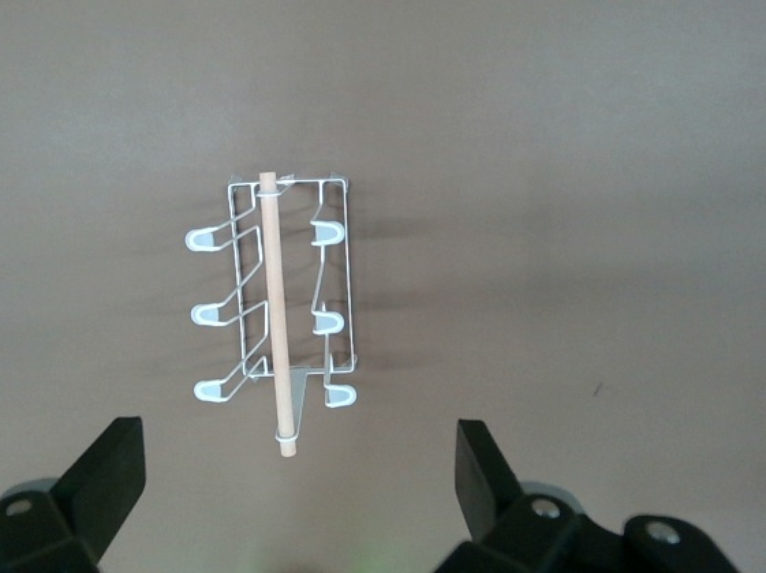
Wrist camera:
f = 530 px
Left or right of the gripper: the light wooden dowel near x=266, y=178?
left
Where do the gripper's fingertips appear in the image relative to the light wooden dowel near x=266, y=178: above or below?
below
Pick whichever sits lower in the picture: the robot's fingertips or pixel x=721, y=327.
the robot's fingertips
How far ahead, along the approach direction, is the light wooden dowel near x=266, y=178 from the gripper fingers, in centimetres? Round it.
27 cm
